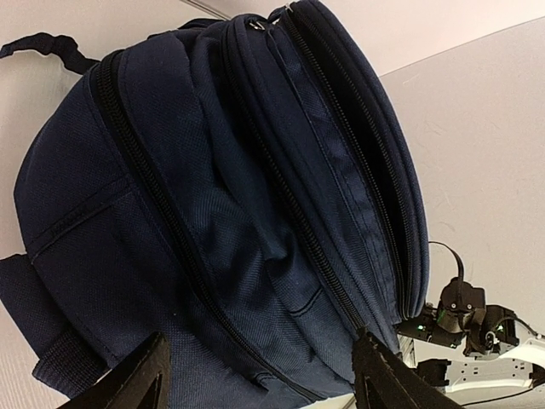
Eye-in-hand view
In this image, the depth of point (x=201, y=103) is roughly 0.097 metres.
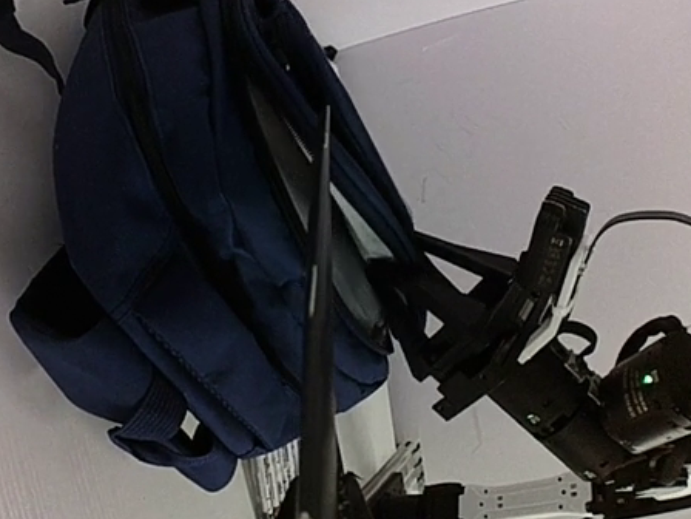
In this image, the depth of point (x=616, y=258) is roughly 0.786 metres.
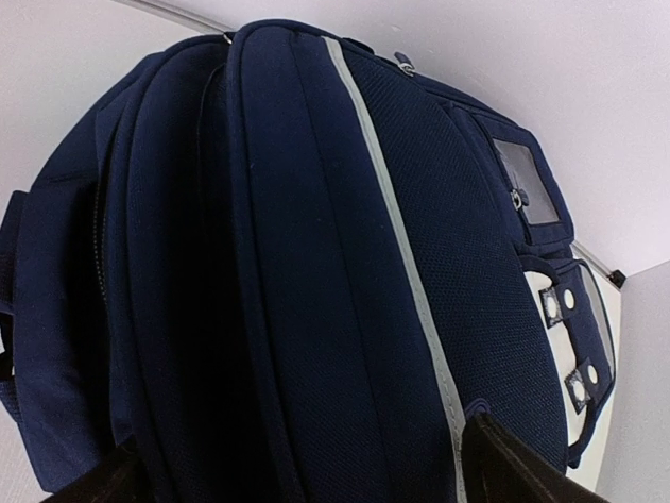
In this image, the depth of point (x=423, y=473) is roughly 0.085 metres.
